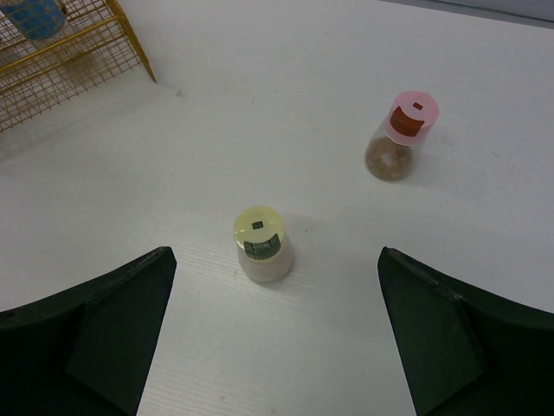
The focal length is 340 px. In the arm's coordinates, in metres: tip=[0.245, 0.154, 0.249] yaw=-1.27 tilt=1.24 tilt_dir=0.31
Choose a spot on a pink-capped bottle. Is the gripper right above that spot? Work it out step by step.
Pink-capped bottle: at (395, 146)
Spot straight below the gripper: (287, 308)
Gap right in the picture ≈ 0.121 m
Gap up in the picture ≈ 0.161 m
Picture right, in the arm's axes = (cos(yaw), sin(yaw)) = (cos(-1.27), sin(-1.27)) = (0.296, -0.955)
Picture up, in the arm's axes = (-sin(yaw), cos(yaw)) = (0.955, 0.296)
Move = gap right × picture right + gap up × picture up = 0.121 × (0.296, -0.955) + 0.161 × (0.955, 0.296) = (0.190, -0.068) m
Target = tip + move = (0.245, 0.154) + (0.190, -0.068) = (0.435, 0.086) m
Length of the move = √(0.190² + (-0.068)²) = 0.202 m
Lined up (within 0.02 m)? 0.202 ≥ 0.02, so no
